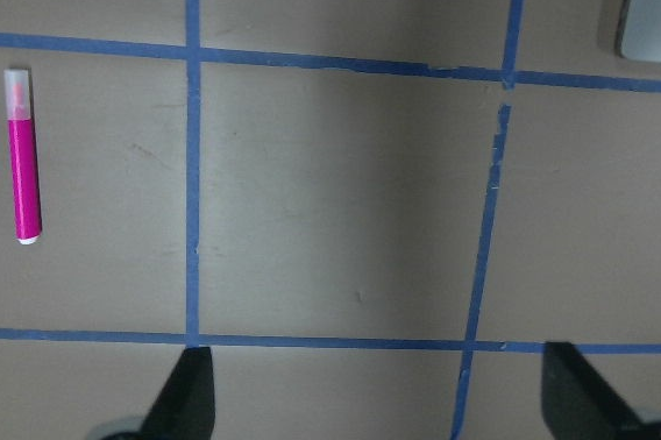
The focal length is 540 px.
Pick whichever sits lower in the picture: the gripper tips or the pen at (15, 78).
the gripper tips
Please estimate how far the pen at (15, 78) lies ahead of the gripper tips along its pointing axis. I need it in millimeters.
238 mm
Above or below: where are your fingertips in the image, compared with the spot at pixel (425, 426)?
above
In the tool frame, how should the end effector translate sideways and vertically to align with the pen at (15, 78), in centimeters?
24.3 cm to the left / 9.2 cm up
